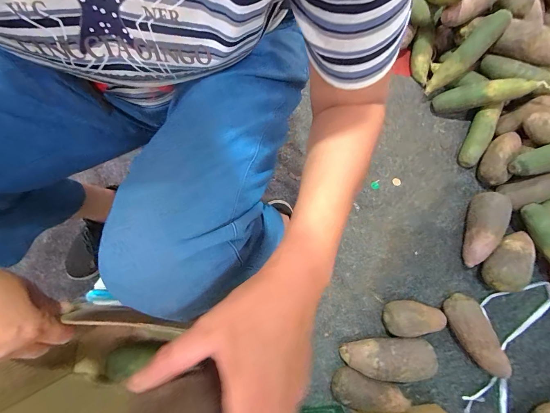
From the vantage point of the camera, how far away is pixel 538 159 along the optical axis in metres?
0.570

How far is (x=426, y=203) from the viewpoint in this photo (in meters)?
0.667

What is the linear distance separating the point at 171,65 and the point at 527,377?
86.6cm

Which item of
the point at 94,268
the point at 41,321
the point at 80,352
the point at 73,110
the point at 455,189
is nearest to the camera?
the point at 41,321

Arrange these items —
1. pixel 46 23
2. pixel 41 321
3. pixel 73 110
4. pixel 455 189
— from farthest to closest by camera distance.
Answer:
pixel 455 189 > pixel 73 110 > pixel 41 321 > pixel 46 23

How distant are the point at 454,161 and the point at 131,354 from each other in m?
0.822

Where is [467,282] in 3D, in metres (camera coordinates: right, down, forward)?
(0.447, 0.175, 0.627)

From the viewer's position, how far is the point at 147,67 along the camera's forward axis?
24.6 cm

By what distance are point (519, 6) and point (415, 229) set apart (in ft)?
1.873

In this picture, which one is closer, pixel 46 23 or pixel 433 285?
pixel 46 23

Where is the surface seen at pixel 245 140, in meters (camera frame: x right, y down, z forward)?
(-0.029, -0.064, 0.264)

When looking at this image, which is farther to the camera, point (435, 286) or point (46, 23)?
point (435, 286)

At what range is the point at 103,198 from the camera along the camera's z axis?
560 mm

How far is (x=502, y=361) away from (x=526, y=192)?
1.218ft

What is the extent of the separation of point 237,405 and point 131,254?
115 millimetres

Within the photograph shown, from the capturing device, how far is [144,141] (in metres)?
0.427

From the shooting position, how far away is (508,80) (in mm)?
610

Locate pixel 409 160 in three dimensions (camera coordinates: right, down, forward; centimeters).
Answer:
(35.0, -11.9, 70.1)

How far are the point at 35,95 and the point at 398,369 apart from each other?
0.725m

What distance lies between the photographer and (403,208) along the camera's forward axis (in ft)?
2.208

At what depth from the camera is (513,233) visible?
61.0 centimetres

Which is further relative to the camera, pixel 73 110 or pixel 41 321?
pixel 73 110

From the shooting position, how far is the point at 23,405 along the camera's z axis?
1.309 ft
